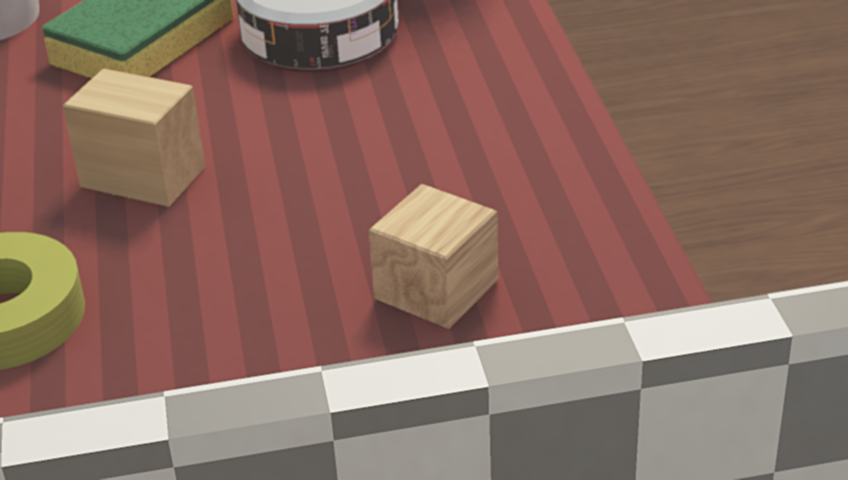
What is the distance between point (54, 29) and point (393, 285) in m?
0.275

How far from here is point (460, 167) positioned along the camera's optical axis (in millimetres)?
727

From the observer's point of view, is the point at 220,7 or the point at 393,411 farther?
the point at 220,7

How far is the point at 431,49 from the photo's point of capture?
81.6 cm

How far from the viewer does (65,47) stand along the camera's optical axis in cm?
80.2

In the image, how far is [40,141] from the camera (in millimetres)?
761

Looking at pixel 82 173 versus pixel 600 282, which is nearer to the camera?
pixel 600 282

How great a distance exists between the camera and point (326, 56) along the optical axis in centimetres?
79.3

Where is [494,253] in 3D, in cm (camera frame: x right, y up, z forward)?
(3.0, -0.6, 64.6)

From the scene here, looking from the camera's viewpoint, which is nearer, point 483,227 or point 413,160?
point 483,227

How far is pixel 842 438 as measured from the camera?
485 millimetres

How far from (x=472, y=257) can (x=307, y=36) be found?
0.207 metres

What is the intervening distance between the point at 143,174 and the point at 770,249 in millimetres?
1150

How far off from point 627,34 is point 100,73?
148.8 cm

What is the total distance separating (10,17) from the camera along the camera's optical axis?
2.755ft

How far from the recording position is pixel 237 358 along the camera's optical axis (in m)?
0.625

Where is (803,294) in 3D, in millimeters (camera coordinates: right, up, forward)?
(116, -17, 469)

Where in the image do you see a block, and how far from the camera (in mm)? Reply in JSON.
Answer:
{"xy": [135, 136], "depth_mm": 692}
